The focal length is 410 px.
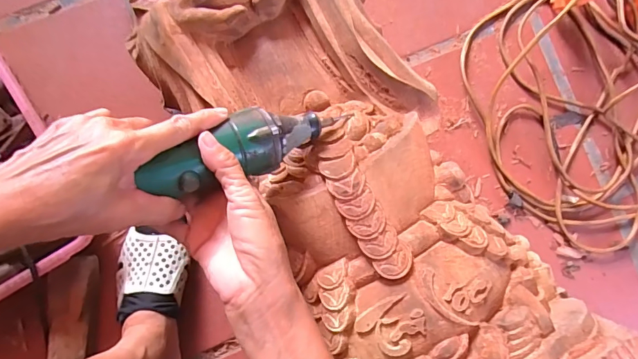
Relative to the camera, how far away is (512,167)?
582 mm

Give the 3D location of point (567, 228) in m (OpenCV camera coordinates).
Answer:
(0.351, 0.069, 0.586)

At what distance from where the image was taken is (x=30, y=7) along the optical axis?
0.567 metres

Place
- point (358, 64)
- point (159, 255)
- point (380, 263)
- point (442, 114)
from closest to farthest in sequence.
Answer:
point (380, 263)
point (358, 64)
point (159, 255)
point (442, 114)

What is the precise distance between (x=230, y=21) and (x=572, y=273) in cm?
55.3

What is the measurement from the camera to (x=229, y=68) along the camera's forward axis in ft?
1.419

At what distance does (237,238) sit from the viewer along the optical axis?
30.1 centimetres

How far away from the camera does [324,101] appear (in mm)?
419

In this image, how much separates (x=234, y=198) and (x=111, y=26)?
0.403 meters

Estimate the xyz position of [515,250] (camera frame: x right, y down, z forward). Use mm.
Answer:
(197, 71, 413)

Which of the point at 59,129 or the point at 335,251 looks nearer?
the point at 59,129

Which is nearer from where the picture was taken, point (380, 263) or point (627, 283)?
point (380, 263)

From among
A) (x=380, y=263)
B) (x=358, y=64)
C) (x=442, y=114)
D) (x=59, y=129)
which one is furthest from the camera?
(x=442, y=114)

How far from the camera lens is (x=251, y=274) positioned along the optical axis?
29.7cm

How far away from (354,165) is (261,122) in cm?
9.0

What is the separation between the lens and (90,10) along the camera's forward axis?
0.557m

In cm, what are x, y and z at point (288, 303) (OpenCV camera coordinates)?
(-2.2, 9.0, 30.0)

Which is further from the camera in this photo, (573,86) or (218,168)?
(573,86)

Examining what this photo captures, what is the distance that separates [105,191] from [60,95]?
37.9 centimetres

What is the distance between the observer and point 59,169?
9.97 inches

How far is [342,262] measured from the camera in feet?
1.257

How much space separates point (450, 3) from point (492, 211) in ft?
0.979

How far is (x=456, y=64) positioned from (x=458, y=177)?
24.7 cm
